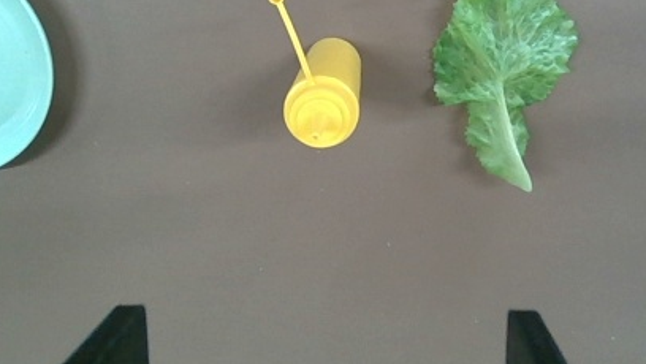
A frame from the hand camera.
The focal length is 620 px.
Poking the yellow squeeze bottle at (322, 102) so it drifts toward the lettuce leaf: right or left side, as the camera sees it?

Left

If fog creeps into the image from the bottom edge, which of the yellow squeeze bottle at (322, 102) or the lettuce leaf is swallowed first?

The yellow squeeze bottle

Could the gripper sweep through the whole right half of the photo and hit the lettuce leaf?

Yes

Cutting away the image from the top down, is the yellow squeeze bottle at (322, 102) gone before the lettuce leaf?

No

